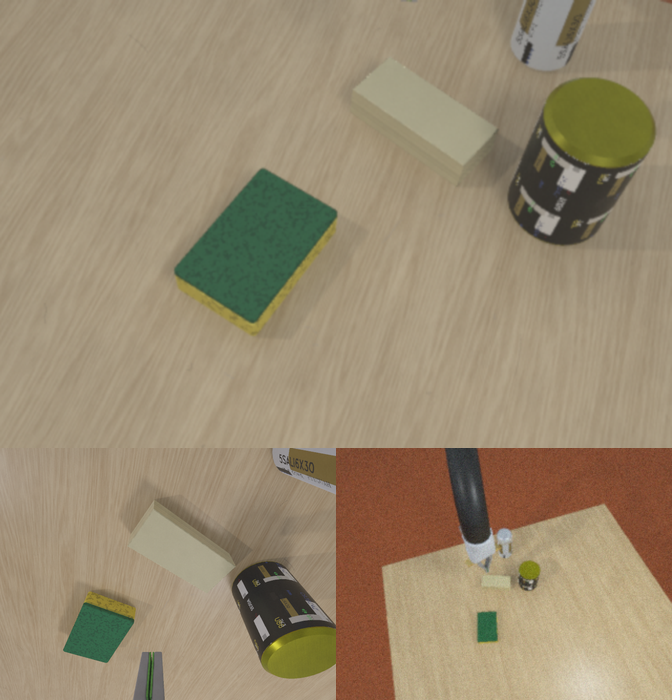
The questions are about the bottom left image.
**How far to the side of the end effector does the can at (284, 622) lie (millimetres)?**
110 millimetres right

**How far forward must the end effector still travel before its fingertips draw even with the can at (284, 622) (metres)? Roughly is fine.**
0.06 metres

